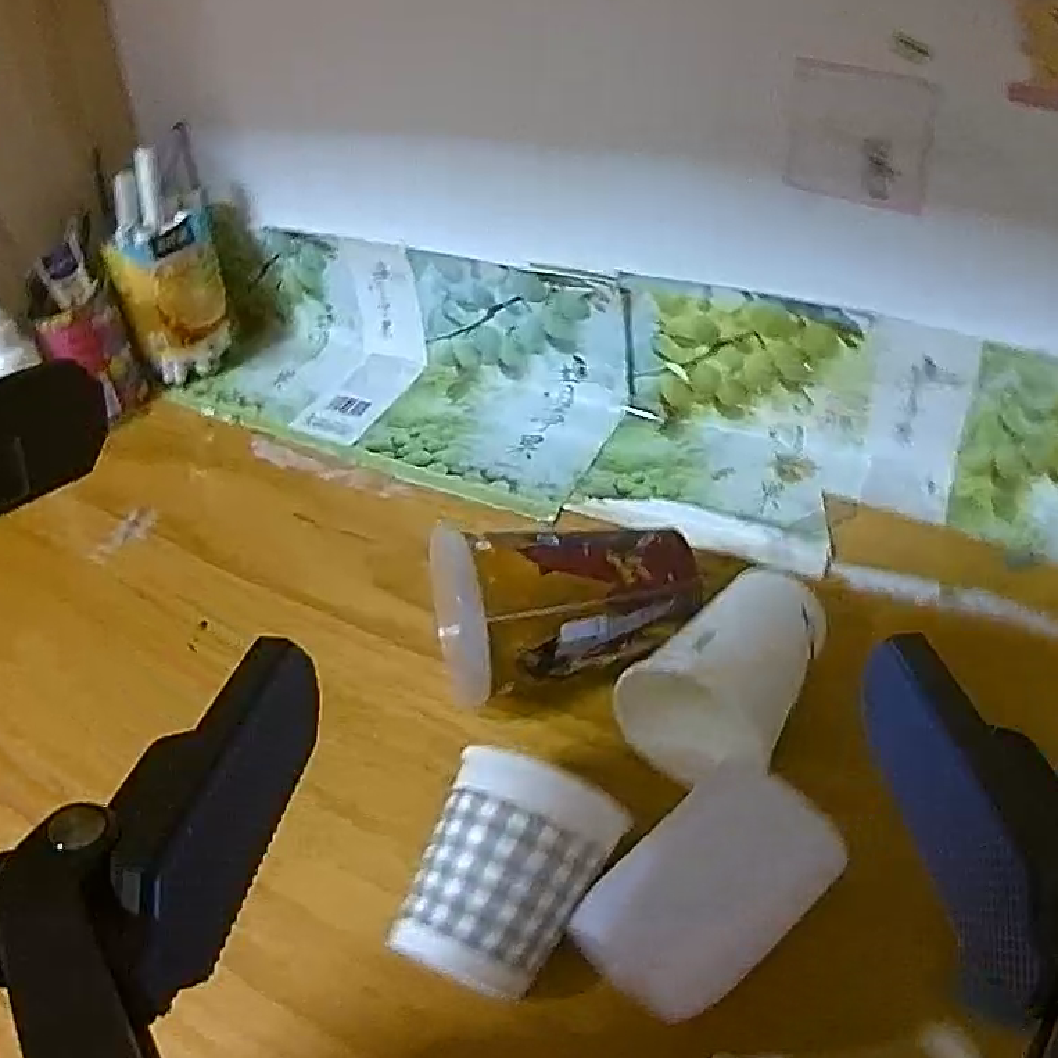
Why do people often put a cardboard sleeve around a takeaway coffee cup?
It helps protect their fingers from the heat of the drink.
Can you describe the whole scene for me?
Several cups and a pale rounded object lie close together on a wooden surface, between the dark fingers of a gripper. Green leafy printed sheets run along the back by a pale wall. Colourful containers holding pens and other items stand in the left corner.
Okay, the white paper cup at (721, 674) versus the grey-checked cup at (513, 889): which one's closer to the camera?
the grey-checked cup
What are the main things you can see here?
Cups, a pale rounded block-like object, leafy printed sheets, pen holders and gripper fingers.
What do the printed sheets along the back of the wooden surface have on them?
They show green leaves, along with dark writing on pale areas.
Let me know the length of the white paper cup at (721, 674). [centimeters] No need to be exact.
about 10 cm
